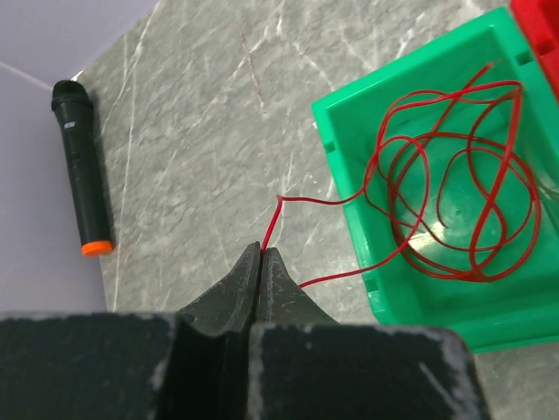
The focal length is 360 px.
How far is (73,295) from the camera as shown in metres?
0.440

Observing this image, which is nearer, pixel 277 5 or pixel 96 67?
pixel 277 5

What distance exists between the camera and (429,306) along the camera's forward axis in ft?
0.848

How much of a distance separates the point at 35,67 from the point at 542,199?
625mm

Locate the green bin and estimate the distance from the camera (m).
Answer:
[500,328], 0.204 m

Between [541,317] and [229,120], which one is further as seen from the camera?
[229,120]

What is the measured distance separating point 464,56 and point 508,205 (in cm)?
10.5

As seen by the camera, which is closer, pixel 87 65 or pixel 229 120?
pixel 229 120

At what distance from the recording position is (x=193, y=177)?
1.285 ft

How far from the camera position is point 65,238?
461mm

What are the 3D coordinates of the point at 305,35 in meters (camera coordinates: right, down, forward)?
(0.025, -0.168, 0.342)

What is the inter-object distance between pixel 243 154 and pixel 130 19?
0.283 meters

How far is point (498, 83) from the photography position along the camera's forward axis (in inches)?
7.62

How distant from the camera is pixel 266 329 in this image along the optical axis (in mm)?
33

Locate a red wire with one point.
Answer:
[454,199]

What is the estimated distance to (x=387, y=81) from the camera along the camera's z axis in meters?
0.217

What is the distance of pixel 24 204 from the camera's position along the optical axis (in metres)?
0.436

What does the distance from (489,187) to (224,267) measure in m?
0.240

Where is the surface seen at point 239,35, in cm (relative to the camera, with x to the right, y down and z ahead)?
(-4.3, -18.9, 38.4)
